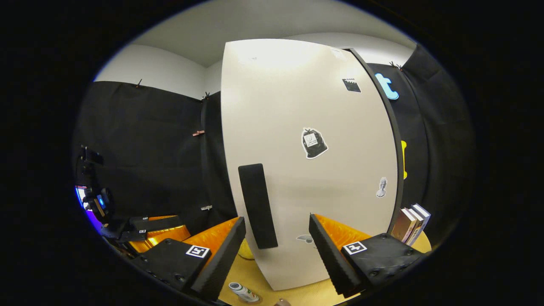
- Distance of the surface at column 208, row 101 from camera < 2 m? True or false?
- true
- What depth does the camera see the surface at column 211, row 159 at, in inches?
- About 40 in from the camera.
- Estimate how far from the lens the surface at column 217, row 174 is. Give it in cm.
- Roughly 99 cm.
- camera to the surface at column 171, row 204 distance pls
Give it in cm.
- Estimated at 71 cm.
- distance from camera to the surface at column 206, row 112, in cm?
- Looks like 109 cm.
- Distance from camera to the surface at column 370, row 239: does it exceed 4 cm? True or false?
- true
